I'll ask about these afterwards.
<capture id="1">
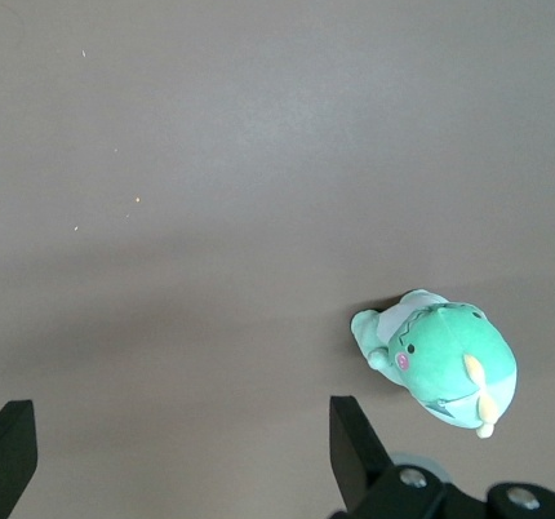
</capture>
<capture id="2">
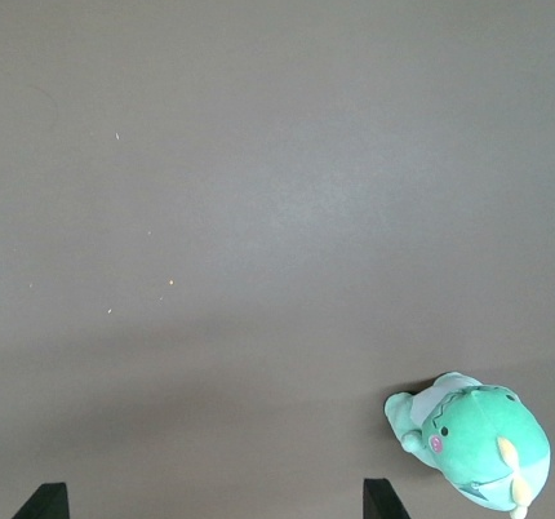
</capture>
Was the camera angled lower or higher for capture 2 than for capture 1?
Higher.
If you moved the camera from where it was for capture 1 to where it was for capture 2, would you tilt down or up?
Up.
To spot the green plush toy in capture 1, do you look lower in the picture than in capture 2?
No.
